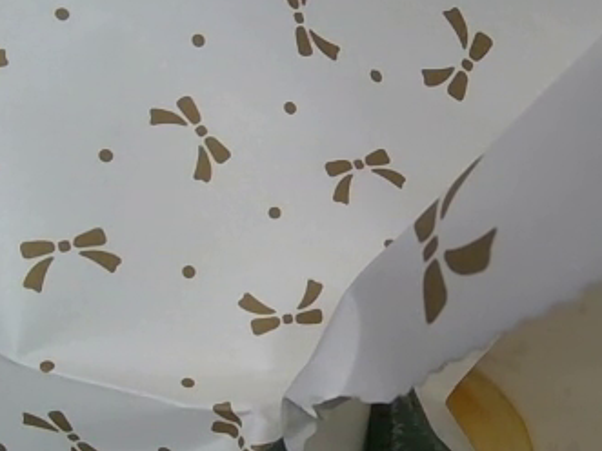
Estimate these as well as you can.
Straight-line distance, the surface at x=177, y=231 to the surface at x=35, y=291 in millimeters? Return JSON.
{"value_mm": 32}
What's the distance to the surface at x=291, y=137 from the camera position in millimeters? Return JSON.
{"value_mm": 185}
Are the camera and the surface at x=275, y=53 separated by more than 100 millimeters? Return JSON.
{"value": true}
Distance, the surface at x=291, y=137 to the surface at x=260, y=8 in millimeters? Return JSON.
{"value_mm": 30}
